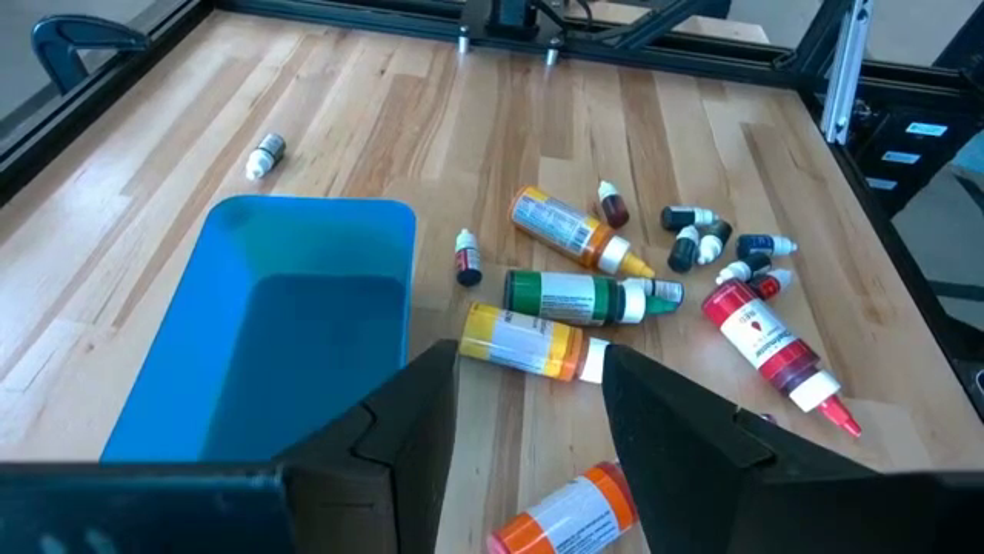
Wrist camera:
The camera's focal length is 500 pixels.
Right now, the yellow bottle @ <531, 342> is 0.200 metres from the gripper tips.
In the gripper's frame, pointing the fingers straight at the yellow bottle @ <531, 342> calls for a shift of 0.011 metres to the right and 0.085 metres down.
